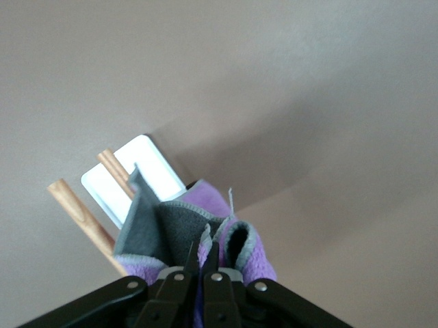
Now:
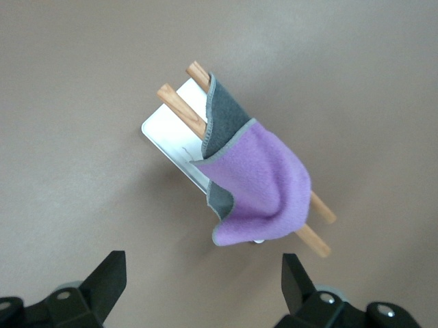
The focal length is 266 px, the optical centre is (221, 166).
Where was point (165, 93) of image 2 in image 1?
[53, 191]
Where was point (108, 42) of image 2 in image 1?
[61, 88]
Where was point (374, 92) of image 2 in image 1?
[355, 174]
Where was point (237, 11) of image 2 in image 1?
[204, 67]
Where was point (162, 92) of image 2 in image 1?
[51, 190]
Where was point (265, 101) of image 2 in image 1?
[220, 167]
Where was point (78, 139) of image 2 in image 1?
[21, 179]
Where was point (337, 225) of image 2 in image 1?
hidden
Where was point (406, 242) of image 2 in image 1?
out of view
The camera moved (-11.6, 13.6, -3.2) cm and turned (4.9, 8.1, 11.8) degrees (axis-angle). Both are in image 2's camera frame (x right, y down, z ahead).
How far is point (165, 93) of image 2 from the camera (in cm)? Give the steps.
In image 1: (53, 191)
Lens distortion: small
Without the rotation = (53, 191) rotated by (-4.9, -8.1, -11.8) degrees = (4, 261)
Shift in y = 261 − 93 = 168 px
Pixels from centre = 261 − 166 = 95 px
Depth = (focal length × move down − pixels from centre × move ahead) ÷ shift = (266 × 13.6 − 95 × (-3.2)) ÷ 168 = (3617.6 − (-304)) ÷ 168 = 3921.6 ÷ 168 = 23.3 cm
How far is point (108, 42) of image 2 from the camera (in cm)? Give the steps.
In image 1: (61, 88)
Lens distortion: small
Without the rotation = (61, 88) rotated by (-4.9, -8.1, -11.8) degrees = (-4, 146)
Shift in x = -4 − 108 = -112 px
Pixels from centre = -4 − 221 = -225 px
Depth = (focal length × move right − pixels from centre × move ahead) ÷ shift = (266 × (-11.6) − (-225) × (-3.2)) ÷ (-112) = (-3085.6 − 720) ÷ (-112) = -3805.6 ÷ (-112) = 34.0 cm
